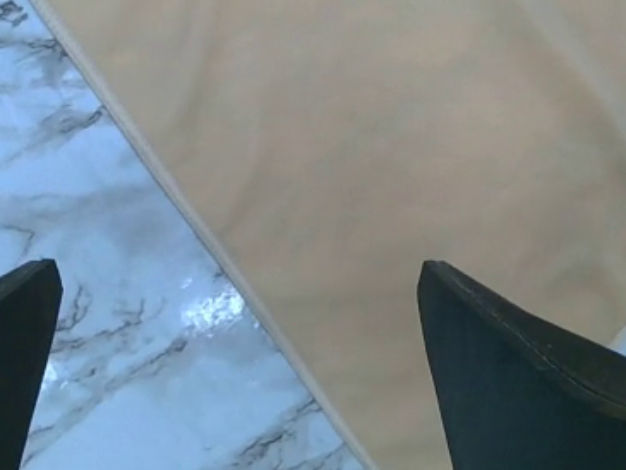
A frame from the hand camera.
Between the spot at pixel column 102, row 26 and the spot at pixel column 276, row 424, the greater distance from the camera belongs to the spot at pixel column 276, row 424.
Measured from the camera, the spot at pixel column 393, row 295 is forty-one centimetres away.
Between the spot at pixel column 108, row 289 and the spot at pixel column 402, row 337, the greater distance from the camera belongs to the spot at pixel column 402, row 337.
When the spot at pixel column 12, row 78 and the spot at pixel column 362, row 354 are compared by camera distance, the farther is the spot at pixel column 362, row 354.
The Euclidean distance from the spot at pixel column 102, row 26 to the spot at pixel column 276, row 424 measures twenty-three centimetres.
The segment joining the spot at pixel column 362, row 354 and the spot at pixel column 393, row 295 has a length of four centimetres.
